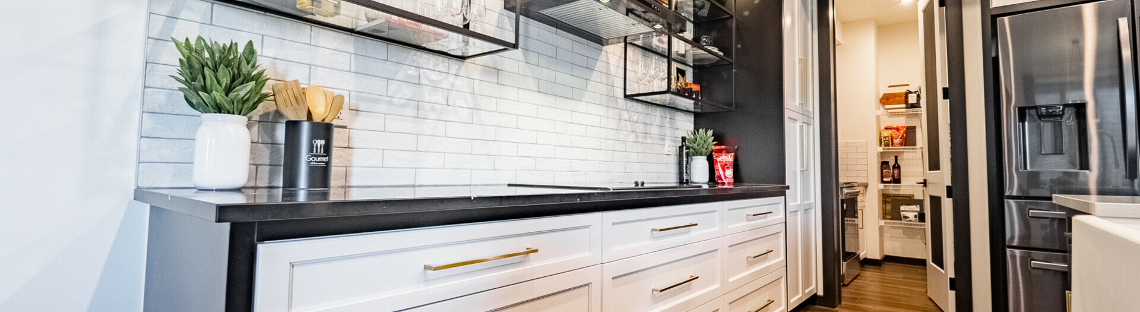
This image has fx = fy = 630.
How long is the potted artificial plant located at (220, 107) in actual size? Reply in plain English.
Somewhere around 1.1 feet.
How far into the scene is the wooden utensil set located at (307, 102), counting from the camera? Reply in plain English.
Maybe 5.1 feet.
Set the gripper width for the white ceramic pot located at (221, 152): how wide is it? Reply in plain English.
That'd be about 0.4 feet.
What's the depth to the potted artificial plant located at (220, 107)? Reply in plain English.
Its depth is about 4.6 feet.
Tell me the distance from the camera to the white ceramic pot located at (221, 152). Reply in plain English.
Roughly 4.5 feet.
